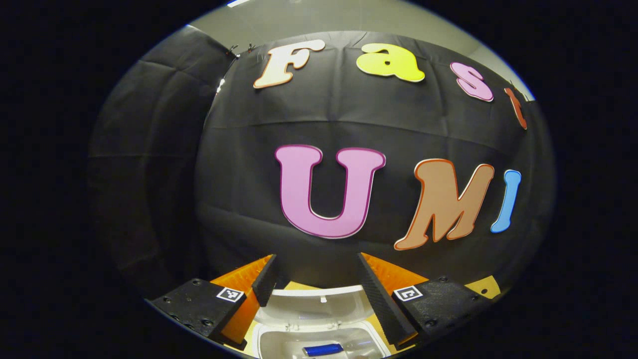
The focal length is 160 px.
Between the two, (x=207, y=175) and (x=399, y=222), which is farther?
(x=207, y=175)

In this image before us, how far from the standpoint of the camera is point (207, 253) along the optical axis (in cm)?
58.8

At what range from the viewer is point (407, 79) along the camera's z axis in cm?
32.7

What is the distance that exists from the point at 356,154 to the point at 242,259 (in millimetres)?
656

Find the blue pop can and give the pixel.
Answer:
(322, 349)

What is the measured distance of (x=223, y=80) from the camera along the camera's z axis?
51.3 cm

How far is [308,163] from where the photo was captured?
0.42 metres

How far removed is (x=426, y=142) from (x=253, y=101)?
576 millimetres

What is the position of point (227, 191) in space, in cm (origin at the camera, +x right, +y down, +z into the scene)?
(-34.9, 4.5, 52.3)

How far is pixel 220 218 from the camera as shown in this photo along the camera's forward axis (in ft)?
1.78

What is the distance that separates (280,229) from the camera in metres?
0.48

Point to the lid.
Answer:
[313,306]

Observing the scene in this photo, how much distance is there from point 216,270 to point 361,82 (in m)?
1.17

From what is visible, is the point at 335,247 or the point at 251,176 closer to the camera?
the point at 335,247

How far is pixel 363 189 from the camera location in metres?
0.39

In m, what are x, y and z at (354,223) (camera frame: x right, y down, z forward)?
(0.094, 0.131, 0.406)

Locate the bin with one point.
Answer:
(279, 344)

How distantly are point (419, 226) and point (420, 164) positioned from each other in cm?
19.4

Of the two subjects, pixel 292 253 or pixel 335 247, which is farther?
pixel 292 253

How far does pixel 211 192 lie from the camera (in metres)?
0.54
